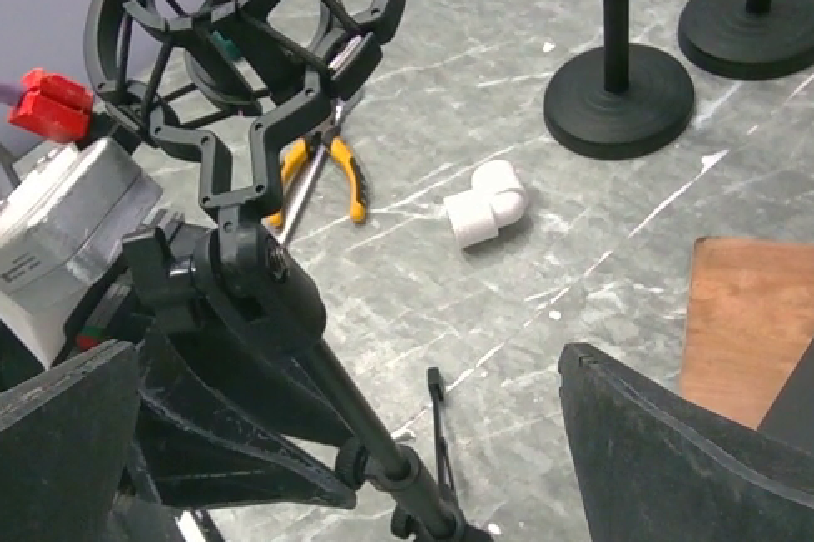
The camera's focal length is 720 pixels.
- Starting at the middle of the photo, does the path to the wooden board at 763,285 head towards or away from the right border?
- towards
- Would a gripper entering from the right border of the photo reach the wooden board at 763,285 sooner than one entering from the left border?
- yes
